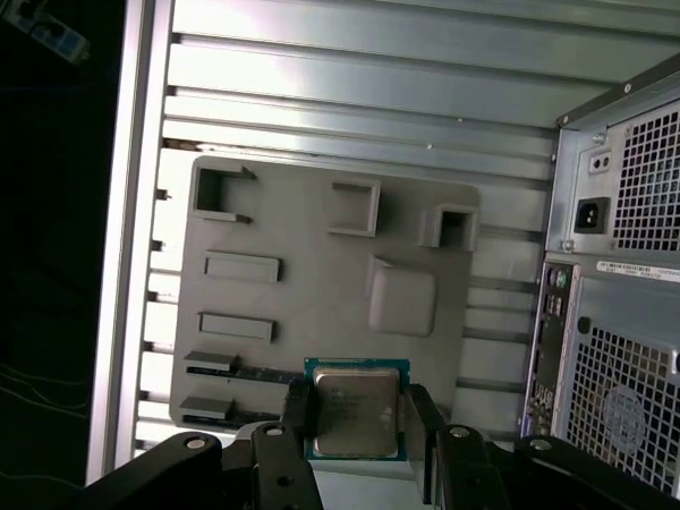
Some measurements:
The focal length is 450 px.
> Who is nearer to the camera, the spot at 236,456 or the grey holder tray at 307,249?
spot at 236,456
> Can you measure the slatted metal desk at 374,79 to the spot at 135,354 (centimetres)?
28.2
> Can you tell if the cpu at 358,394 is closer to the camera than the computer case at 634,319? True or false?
true
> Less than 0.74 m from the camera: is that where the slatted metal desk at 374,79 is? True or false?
true
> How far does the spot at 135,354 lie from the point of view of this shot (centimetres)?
35.0
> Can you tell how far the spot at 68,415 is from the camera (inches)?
47.4
